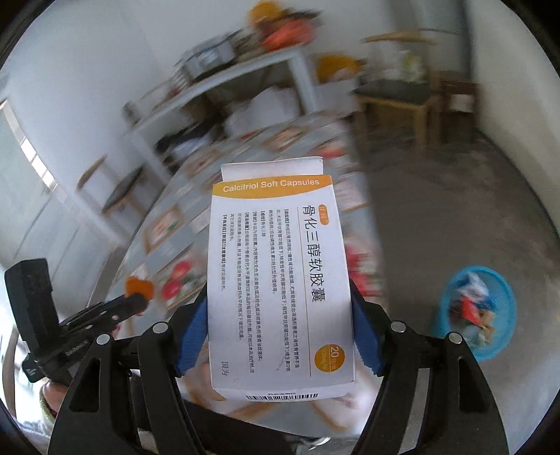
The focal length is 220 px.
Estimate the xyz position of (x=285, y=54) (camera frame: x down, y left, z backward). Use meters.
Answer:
(-0.750, -0.032, -0.685)

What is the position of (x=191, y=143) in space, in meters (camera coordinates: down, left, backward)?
(-0.584, 0.570, -1.268)

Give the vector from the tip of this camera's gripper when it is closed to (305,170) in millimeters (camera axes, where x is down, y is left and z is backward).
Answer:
(-76, -17, -5)

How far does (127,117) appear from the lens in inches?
38.89

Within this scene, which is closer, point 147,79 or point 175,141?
point 175,141

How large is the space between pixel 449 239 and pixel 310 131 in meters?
0.687

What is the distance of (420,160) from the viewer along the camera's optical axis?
880mm

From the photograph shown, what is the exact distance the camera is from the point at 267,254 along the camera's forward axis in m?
0.108

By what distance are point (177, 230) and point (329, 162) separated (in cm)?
37.1

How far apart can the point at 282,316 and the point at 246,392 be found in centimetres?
4.4

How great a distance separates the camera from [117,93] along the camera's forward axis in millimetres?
1323

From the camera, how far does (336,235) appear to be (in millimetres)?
109

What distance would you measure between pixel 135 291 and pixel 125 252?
5.637 feet

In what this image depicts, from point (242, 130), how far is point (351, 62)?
1.198 m

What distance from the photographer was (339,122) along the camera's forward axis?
0.586 m

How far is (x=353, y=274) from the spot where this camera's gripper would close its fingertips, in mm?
157

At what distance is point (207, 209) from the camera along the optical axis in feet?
1.569

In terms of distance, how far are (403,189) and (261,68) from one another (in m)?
1.718

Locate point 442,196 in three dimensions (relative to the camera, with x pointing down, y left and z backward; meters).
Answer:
(-0.164, -0.784, -0.795)

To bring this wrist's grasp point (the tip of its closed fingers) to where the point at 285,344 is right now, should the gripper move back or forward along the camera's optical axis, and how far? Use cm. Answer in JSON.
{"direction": "back", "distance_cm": 3.9}

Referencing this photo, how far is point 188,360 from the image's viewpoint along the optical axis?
0.228 ft

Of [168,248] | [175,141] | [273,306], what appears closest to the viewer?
[273,306]

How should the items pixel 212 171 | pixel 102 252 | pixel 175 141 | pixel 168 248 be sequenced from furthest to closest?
pixel 102 252
pixel 175 141
pixel 212 171
pixel 168 248

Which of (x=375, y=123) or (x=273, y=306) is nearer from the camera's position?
(x=273, y=306)

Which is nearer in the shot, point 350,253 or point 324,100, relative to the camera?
point 350,253

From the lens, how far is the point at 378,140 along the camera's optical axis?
122.5 cm

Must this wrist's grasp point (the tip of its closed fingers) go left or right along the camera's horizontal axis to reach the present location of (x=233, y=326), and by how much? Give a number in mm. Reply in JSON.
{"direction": "left", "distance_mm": 22}
